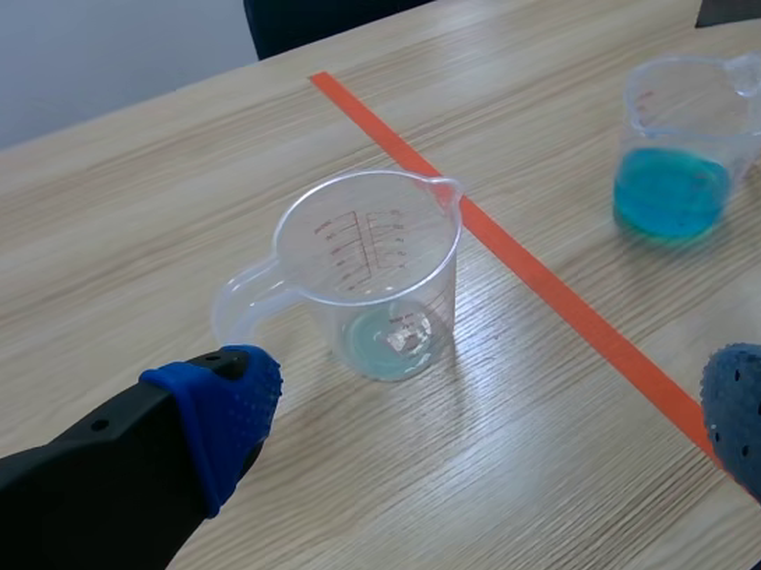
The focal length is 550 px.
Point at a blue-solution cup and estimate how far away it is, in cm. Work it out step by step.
Position in the image: (703, 115)
Edge pixels: (691, 236), (711, 58)
Apparent size = sqrt((711 - 691)^2 + (236 - 58)^2) = 179 px
True size ≈ 11.1 cm
Distance from the camera = focal length * true size / apparent size = 550 * 11.1 / 179 = 34.1 cm
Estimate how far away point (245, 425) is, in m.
0.099
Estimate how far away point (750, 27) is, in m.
0.536
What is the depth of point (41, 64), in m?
0.854
